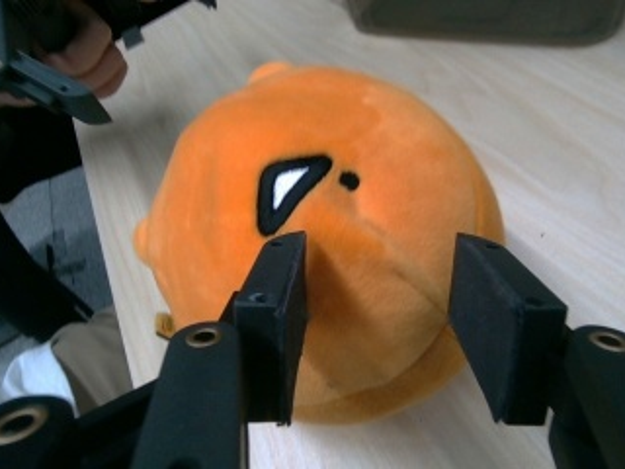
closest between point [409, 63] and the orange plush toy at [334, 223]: The orange plush toy at [334, 223].
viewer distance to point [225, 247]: 0.127 m.
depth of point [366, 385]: 0.115 m.
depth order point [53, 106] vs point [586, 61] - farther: Point [586, 61].
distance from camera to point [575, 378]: 0.062 m.
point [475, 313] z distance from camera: 0.087 m.
